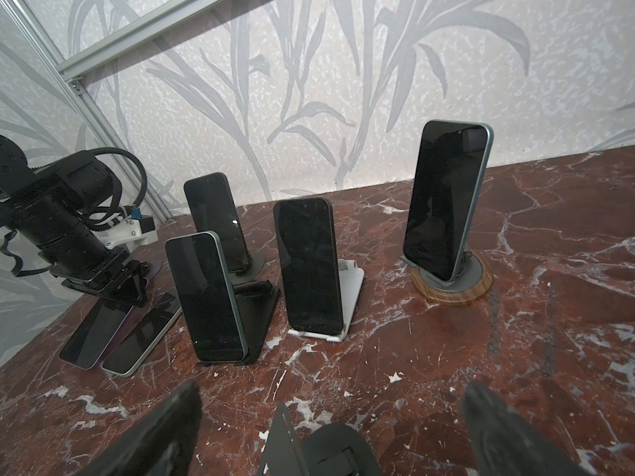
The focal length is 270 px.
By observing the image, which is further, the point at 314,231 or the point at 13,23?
the point at 13,23

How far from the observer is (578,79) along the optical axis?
0.417 m

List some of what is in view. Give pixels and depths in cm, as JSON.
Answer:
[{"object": "dark stand", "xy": [327, 445], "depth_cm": 23.9}]

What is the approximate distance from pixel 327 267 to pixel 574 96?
505 millimetres

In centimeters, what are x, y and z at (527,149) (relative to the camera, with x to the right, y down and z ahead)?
(39.8, -15.7, 49.1)

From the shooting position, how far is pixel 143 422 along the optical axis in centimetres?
7.6

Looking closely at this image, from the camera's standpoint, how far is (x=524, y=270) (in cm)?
30.5

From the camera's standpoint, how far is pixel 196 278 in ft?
1.023

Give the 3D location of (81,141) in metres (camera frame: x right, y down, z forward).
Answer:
(-0.608, -0.235, 0.720)

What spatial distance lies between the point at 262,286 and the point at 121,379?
22.6 centimetres

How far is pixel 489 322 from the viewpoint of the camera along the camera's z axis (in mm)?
274

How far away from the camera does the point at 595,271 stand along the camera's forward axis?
27.6 cm

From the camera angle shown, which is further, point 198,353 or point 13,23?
point 13,23

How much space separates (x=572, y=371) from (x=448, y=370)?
9.8cm

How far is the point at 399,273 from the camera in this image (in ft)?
1.203

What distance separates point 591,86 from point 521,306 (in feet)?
1.307

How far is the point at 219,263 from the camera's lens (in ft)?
0.980
